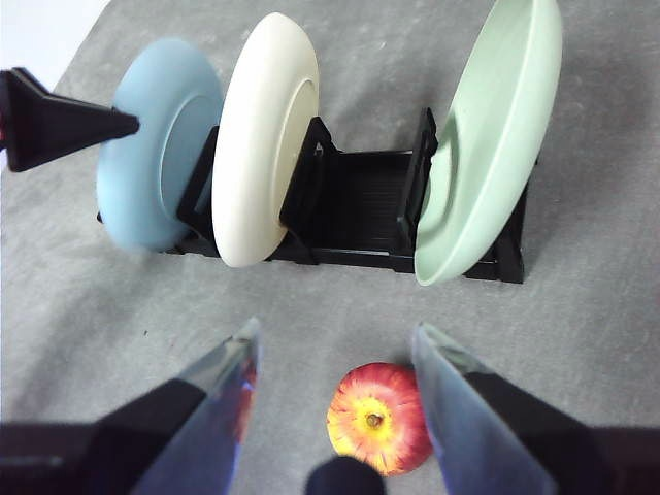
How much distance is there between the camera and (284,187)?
36.6cm

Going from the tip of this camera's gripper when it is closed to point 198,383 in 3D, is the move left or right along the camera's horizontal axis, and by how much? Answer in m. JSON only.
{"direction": "left", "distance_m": 0.028}

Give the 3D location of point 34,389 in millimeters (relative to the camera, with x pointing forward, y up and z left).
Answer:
(516, -159, 336)

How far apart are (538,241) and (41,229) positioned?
642mm

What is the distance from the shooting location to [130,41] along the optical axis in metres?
0.80

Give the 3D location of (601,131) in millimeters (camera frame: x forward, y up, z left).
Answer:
(369, 91, -208)

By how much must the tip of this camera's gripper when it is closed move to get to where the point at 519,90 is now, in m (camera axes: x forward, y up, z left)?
(0.073, 0.095, -0.080)

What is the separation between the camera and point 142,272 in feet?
1.72

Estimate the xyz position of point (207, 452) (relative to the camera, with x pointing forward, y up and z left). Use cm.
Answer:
(9.1, -4.0, 2.5)

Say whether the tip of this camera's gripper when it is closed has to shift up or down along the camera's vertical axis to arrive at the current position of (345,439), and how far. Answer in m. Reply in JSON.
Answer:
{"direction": "down", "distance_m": 0.094}

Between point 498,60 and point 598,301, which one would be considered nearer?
point 498,60

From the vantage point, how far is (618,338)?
0.994ft

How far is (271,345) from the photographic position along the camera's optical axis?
0.41 m

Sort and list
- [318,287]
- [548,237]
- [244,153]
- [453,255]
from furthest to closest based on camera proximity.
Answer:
[318,287], [548,237], [244,153], [453,255]

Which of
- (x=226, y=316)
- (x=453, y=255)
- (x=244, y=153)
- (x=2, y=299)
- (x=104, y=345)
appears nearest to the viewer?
(x=453, y=255)

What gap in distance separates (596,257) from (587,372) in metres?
0.08

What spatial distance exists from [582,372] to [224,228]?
9.92 inches

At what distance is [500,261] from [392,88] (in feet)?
0.81

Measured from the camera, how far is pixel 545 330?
1.060ft

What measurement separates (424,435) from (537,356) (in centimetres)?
10.0

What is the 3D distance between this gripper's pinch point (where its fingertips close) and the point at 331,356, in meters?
0.26

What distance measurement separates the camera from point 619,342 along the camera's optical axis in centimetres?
30.1

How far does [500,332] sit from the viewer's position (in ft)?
1.10

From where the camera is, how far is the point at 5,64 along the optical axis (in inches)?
31.67

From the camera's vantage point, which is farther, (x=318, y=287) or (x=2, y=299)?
(x=2, y=299)

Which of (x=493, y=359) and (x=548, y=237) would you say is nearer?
(x=493, y=359)

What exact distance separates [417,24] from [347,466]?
0.53 m
